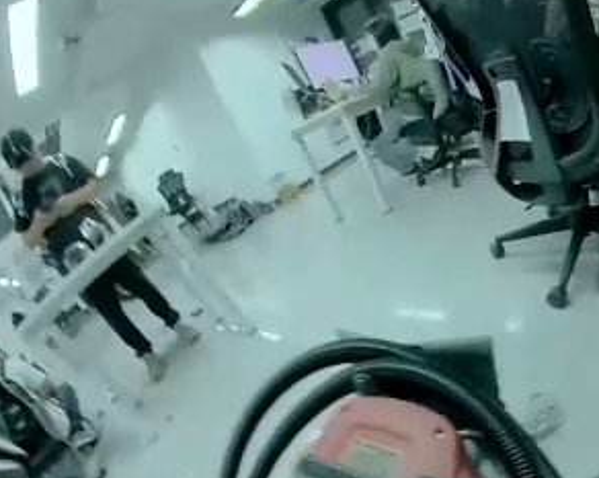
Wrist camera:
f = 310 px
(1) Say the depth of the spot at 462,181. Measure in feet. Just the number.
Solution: 7
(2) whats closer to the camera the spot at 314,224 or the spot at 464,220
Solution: spot at 464,220
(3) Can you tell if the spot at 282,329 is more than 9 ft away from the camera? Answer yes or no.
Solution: No.
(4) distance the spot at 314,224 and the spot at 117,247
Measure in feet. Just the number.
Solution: 6
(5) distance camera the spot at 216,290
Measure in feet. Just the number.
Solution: 5
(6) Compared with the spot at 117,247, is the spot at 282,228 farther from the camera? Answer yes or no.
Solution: Yes.
